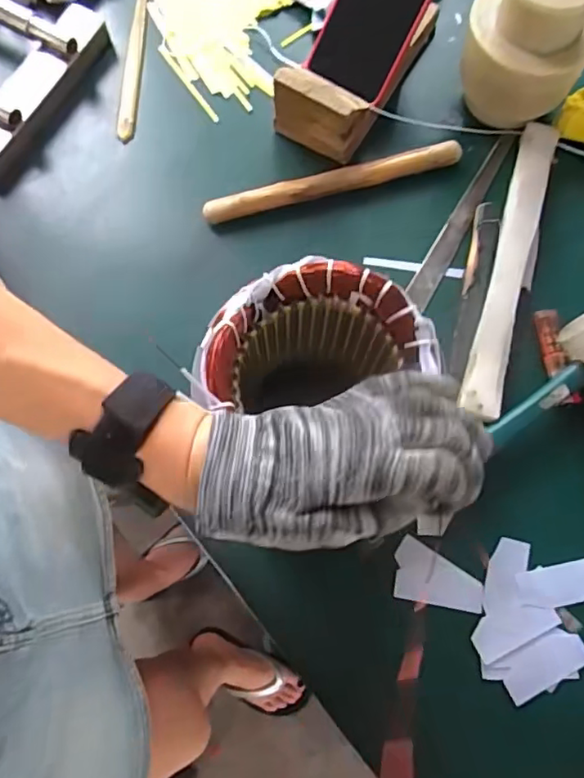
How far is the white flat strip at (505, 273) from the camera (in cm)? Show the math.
Edges: (539, 123), (477, 416)
Actual size ≈ 26.6 cm
Size in the image = √((539 - 477)² + (416 - 123)²) = 299 px
Focal length ≈ 570 px
Depth = focal length · actual size / size in the image = 570 · 26.6 / 299 = 50.7 cm
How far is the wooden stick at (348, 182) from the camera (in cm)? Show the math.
Edges: (202, 213), (461, 151)
Actual size ≈ 25.3 cm
Size in the image = √((461 - 202)² + (213 - 151)²) = 266 px
Depth = focal length · actual size / size in the image = 570 · 25.3 / 266 = 54.2 cm
